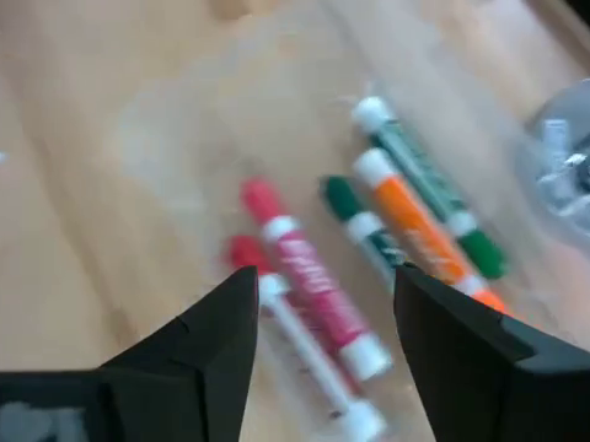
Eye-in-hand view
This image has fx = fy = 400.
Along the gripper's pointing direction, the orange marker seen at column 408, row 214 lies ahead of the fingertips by 10 cm.
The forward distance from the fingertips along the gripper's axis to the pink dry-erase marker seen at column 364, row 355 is 6 cm.
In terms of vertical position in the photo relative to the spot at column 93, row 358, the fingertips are further up.
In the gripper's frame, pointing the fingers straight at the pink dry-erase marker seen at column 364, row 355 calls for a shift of 2 cm right and 7 cm down.
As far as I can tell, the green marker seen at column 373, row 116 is 24 cm from the camera.
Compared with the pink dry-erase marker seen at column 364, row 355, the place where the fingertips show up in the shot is higher.
